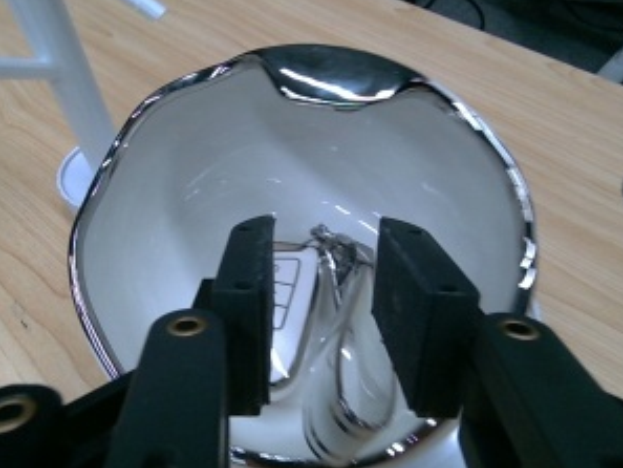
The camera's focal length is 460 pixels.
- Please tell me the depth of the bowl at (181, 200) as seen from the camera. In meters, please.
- It's 0.17 m away.
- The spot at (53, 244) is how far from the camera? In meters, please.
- 0.23 m, roughly.
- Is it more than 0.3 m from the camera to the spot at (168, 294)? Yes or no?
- No.
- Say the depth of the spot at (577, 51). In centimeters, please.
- About 141 cm from the camera.
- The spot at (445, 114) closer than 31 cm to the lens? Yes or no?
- Yes.
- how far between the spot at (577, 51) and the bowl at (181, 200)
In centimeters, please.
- I'd say 159 cm.
